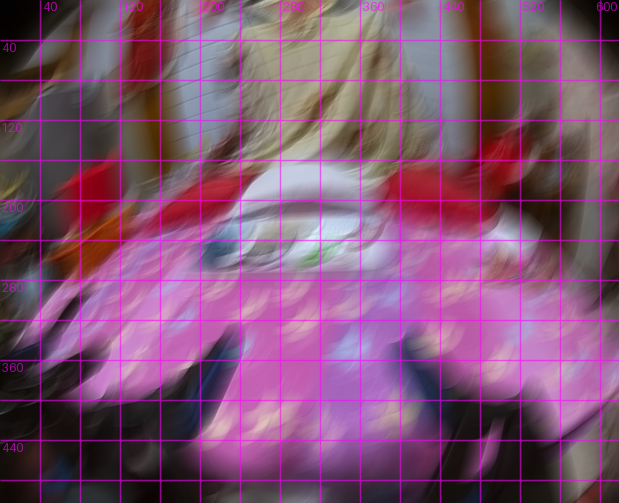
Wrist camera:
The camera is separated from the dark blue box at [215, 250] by 40 cm.
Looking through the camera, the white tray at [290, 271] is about 37 cm away.
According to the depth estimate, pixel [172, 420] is 5 cm from the camera.
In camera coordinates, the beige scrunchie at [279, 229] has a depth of 45 cm.
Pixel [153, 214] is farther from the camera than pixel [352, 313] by 44 cm.
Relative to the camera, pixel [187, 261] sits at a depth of 46 cm.
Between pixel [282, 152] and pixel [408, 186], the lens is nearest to pixel [408, 186].
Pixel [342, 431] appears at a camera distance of 18 cm.
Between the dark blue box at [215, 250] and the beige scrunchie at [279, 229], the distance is 13 cm.
